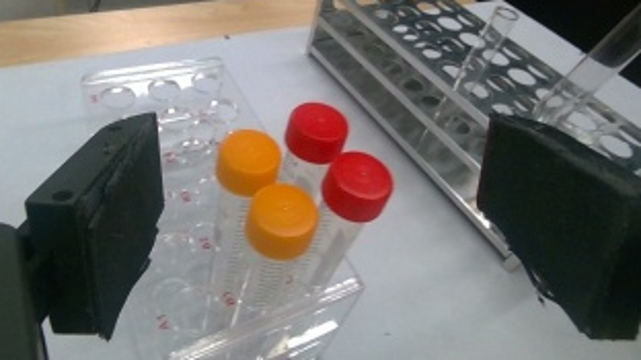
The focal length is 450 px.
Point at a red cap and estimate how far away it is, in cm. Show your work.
Position in the image: (358, 180)
Edges: (342, 217), (371, 158)
Span in the image = √((371 − 342)² + (217 − 158)²) = 66 px
Physical span ≈ 2.1 cm
Depth = focal length × physical span / span in the image = 450 × 2.1 / 66 = 14.3 cm
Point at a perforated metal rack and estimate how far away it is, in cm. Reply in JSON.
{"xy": [395, 36], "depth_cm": 31.7}
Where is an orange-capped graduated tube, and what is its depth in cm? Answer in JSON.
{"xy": [249, 153], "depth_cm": 14.3}
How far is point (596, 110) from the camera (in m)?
0.286
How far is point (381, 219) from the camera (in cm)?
28.7
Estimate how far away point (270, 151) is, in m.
0.145
